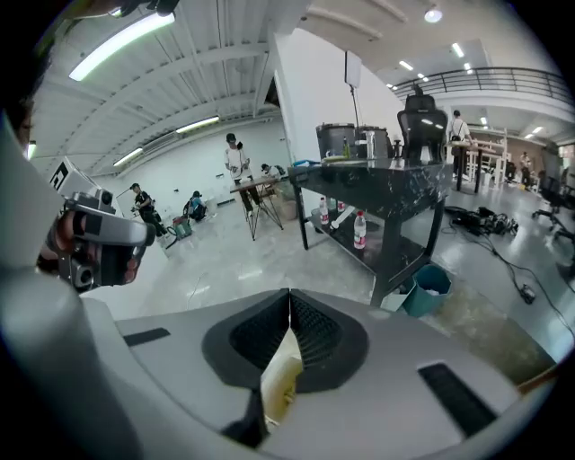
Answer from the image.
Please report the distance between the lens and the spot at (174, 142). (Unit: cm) 308 centimeters
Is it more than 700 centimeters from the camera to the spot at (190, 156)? No
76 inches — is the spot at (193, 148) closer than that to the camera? No
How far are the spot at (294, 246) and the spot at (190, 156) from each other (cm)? 468 centimeters
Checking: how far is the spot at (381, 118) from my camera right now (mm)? 2346 millimeters
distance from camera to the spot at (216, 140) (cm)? 370 centimeters
